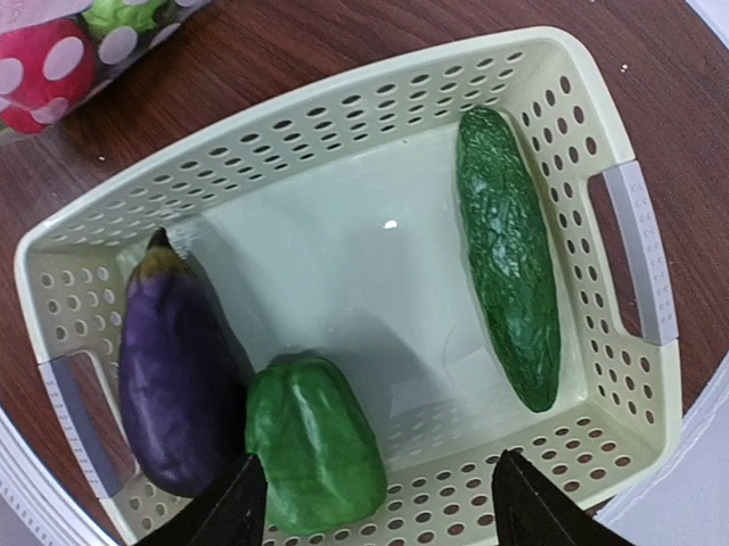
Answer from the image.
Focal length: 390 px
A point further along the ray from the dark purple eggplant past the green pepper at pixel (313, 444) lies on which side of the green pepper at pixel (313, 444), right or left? right
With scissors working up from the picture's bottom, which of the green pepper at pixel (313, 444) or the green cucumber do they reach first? the green pepper
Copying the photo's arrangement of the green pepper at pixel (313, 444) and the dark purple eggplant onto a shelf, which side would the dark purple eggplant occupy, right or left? left
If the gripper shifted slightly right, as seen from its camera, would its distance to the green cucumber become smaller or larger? smaller
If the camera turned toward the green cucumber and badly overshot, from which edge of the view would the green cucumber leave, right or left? left
